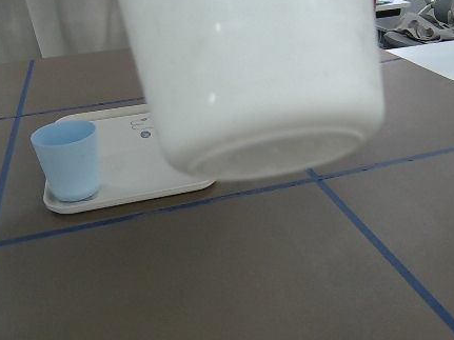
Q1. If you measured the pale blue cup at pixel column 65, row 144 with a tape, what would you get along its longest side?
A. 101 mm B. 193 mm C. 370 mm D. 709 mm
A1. A. 101 mm

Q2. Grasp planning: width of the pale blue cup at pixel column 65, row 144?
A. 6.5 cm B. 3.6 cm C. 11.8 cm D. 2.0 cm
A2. A. 6.5 cm

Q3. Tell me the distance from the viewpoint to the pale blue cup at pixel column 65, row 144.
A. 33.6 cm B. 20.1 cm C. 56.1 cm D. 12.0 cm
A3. C. 56.1 cm

